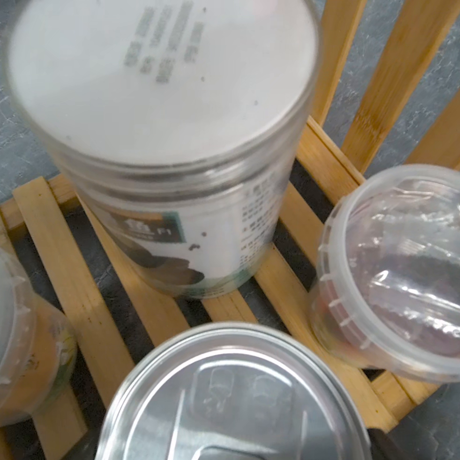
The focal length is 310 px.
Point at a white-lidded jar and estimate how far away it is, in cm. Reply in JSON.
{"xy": [429, 295], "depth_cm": 10.1}
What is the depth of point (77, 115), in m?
0.075
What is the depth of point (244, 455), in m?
0.084
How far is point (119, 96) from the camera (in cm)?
7.8
